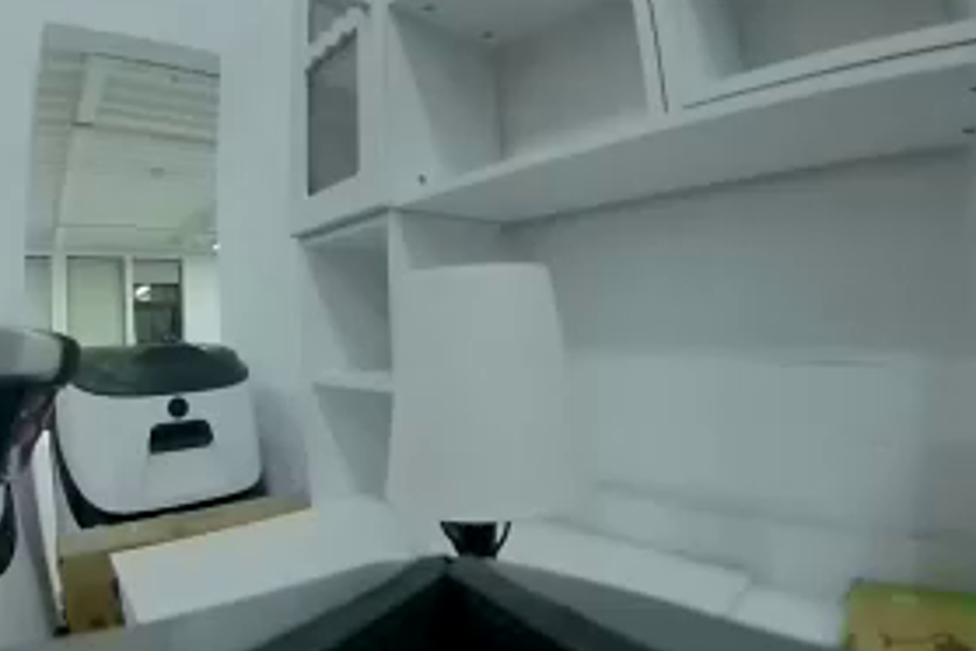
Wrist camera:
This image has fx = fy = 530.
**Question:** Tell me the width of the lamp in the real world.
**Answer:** 12.5 centimetres

